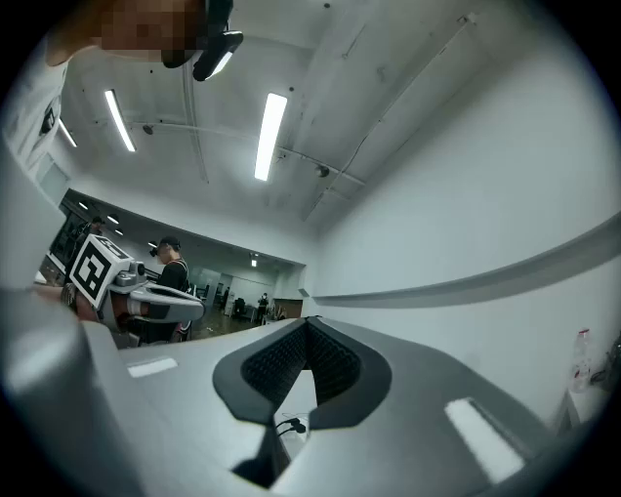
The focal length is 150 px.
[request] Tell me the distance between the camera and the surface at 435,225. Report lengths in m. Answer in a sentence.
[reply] It's 0.95 m away.
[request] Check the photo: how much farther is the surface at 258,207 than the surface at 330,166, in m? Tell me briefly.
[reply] Looks like 1.29 m.
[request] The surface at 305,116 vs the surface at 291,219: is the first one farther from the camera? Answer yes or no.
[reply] No
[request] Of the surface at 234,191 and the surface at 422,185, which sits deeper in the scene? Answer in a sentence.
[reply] The surface at 234,191 is farther.
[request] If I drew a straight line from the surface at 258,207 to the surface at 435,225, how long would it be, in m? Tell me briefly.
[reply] Close to 3.25 m.
